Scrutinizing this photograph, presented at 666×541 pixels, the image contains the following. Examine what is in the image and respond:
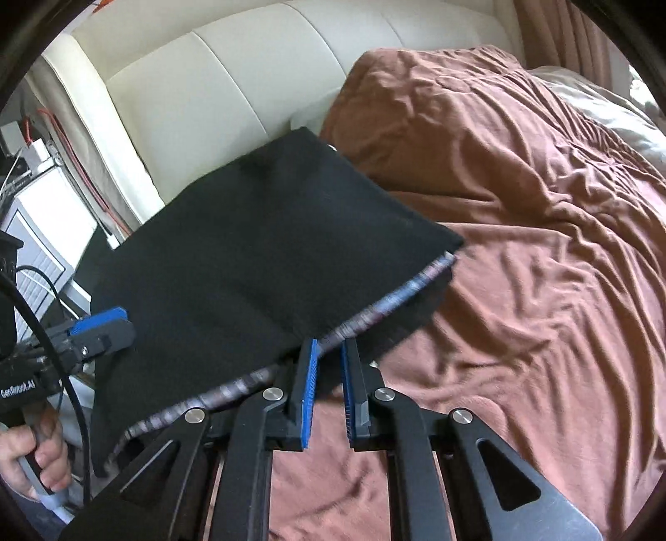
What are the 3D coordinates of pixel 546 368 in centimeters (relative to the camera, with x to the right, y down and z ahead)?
(20.8, 8.5, 18.0)

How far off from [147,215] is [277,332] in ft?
1.475

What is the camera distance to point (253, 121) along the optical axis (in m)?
0.387

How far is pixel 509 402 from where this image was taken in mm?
173

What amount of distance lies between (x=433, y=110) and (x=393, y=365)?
293 millimetres

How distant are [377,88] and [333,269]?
11.49 inches

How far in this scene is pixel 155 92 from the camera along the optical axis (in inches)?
11.35

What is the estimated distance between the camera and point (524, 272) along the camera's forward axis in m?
0.220

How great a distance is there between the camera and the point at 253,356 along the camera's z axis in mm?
126

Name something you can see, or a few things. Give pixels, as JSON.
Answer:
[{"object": "striped inner band", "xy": [387, 308]}]

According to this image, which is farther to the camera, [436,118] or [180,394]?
[436,118]

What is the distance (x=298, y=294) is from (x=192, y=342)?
0.071 meters

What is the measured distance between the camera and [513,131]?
240 mm

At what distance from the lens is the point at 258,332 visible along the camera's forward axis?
0.437 ft

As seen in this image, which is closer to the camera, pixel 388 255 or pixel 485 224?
pixel 388 255

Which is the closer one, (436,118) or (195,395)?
(195,395)

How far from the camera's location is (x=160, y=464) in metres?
0.045

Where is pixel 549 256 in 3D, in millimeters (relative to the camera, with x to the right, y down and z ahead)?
(253, -29, 225)
